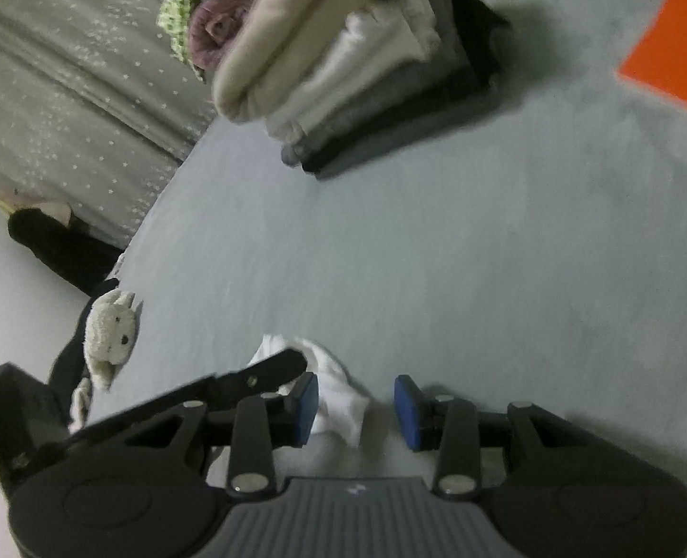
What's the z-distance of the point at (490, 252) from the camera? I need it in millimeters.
Close to 176 mm.
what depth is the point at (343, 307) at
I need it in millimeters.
Its depth is about 239 mm.
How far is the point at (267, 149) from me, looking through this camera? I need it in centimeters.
53.9 cm or so.
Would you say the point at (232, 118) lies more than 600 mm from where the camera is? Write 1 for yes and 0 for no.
0
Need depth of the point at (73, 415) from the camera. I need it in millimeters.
Looks like 803 mm.
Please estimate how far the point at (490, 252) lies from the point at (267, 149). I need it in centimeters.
That's roughly 45.9 cm.
